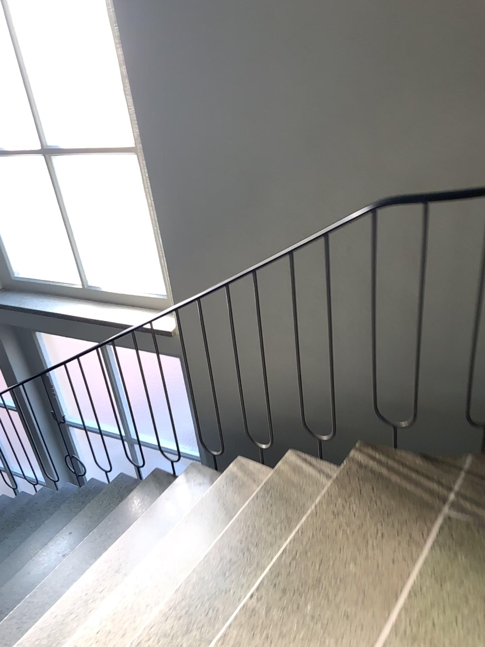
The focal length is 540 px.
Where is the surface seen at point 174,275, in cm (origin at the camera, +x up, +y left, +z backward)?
(23, 34, -264)

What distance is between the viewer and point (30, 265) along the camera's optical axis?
3.53 m

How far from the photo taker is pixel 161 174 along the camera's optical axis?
7.82 ft

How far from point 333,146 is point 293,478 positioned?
1.26 metres

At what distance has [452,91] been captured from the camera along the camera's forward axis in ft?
5.67

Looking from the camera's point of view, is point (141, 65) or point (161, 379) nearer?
point (141, 65)

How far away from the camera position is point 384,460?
187 centimetres

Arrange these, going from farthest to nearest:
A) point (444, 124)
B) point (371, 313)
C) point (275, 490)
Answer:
point (371, 313)
point (275, 490)
point (444, 124)

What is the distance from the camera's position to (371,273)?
2154 millimetres

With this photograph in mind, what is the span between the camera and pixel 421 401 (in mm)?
2346

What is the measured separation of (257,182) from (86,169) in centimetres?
118

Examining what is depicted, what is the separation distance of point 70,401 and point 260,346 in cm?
198

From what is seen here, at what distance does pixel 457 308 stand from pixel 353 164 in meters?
0.68

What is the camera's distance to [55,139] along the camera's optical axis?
9.54 ft

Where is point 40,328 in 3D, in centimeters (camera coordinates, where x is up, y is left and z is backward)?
(-5, 133, -352)

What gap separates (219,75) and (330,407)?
52.4 inches

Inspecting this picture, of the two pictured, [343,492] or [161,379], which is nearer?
[343,492]

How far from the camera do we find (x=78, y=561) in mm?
2488

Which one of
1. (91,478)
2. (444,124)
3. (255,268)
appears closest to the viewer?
(444,124)

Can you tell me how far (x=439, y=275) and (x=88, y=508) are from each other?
2272 millimetres

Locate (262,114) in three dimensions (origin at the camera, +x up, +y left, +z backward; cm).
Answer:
(79, -7, -204)

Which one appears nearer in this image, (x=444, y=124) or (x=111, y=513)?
(x=444, y=124)

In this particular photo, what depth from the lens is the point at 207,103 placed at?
212 centimetres
